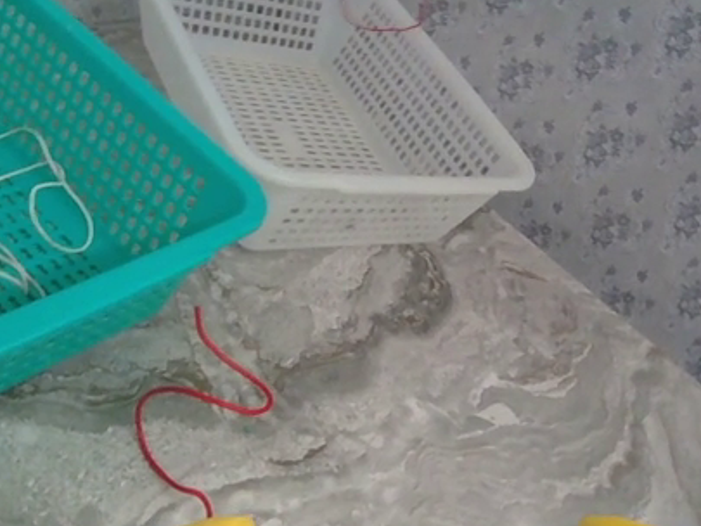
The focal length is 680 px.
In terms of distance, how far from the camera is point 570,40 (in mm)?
662

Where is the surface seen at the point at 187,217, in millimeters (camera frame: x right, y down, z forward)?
(-96, -27, 416)

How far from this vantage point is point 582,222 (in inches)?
28.07

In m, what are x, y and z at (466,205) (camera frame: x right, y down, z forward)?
(0.093, -0.046, 0.541)

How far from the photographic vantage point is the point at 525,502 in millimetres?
440

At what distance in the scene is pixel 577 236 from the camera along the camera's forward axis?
2.366 ft

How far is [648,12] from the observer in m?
0.611

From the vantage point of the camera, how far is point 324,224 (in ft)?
1.626

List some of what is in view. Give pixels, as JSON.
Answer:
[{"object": "teal basket", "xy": [104, 256]}]

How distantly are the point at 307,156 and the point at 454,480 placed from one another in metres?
0.321

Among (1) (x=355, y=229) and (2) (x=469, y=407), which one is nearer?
(2) (x=469, y=407)

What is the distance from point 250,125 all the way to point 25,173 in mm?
203

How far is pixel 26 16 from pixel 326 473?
0.342m

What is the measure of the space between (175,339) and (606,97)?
0.475 metres

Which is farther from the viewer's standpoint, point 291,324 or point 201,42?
point 201,42

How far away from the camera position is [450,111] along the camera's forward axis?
2.026ft

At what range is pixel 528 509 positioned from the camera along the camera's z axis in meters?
0.436

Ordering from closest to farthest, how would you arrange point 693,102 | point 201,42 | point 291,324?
point 291,324 → point 693,102 → point 201,42
